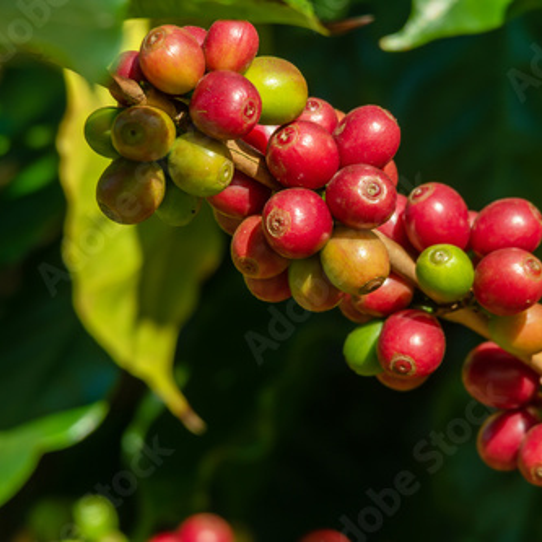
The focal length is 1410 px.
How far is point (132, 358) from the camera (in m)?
0.311
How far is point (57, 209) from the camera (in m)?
0.364
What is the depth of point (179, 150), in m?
0.205
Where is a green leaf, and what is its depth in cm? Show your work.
Position in the image: (129, 264)
Edge pixels: (67, 72), (194, 430)
Size in pixels = √((194 − 67)² + (430 − 72)²) = 380 px
True size ≈ 8.5 cm
Depth = focal length × true size / size in pixels = 1410 × 8.5 / 380 = 31.5 cm
